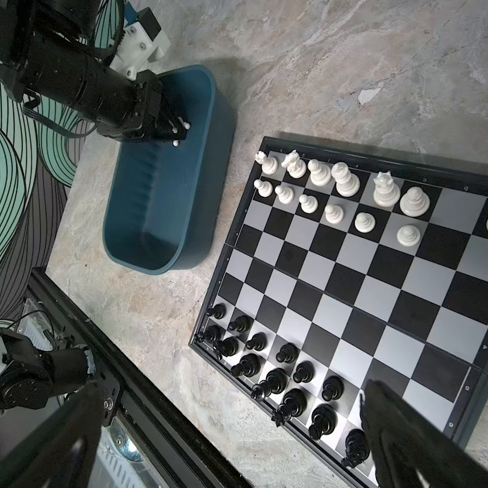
(1) Work out how far left or right the teal tray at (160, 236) is from the claw. (Unit: meters)
Solution: Left 0.104 m.
(2) In the direction the gripper is pointing, how far off is the board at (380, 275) (meters)?
Solution: 0.131 m.
(3) Approach-axis distance from fingertips to the teal tray, please. (Unit: meters)
Solution: 0.312 m.
(4) Where does the board sit laterally compared with the fingertips (meters)?
Solution: Right 0.127 m.
